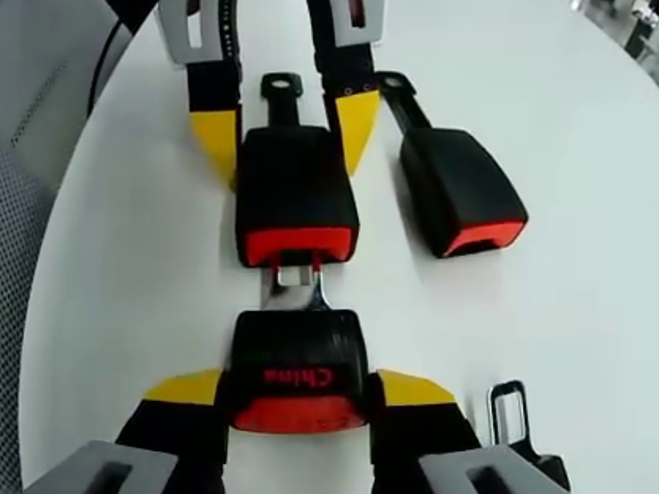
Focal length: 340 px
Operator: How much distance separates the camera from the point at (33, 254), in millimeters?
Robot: about 153 millimeters
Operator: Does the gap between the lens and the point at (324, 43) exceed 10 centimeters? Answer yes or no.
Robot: yes
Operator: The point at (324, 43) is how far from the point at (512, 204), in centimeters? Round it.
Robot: about 12 centimeters
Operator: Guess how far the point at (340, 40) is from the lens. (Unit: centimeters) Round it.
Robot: about 13 centimeters
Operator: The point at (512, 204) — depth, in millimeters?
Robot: about 152 millimeters
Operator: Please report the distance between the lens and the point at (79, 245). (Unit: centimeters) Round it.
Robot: about 14 centimeters
